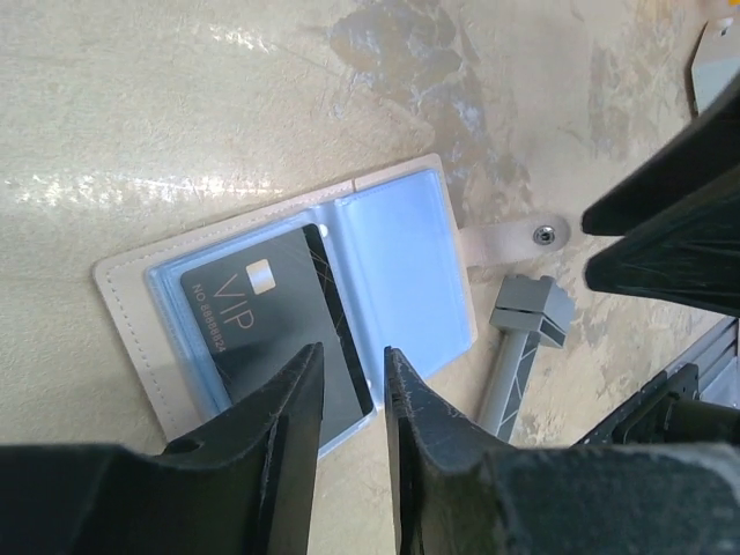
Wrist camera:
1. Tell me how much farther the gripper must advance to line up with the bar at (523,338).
For the fingertips to be even with the bar at (523,338), the arm must advance 0.063 m.
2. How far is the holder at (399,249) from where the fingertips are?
The distance from the fingertips to the holder at (399,249) is 0.070 m.
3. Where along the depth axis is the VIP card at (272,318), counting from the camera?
The distance between the lens and the VIP card at (272,318) is 0.163 m.
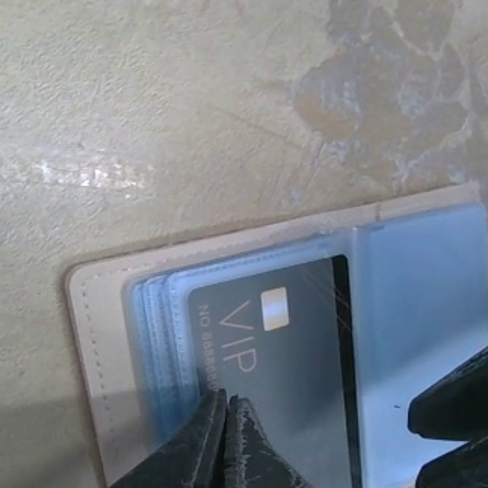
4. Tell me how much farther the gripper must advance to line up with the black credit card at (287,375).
For the fingertips to be even with the black credit card at (287,375), the arm must advance 0.018 m.
